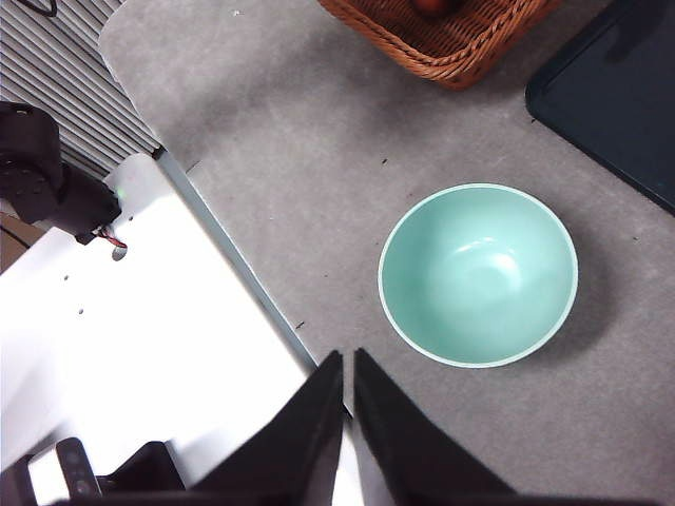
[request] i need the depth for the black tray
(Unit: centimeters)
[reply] 35.8 cm.
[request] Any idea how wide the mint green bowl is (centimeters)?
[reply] 11.7 cm.
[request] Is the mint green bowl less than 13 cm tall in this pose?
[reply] Yes.
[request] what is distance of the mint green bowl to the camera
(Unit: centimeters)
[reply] 34.5 cm.
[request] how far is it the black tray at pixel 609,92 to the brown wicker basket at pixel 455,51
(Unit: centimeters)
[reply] 13.1 cm.
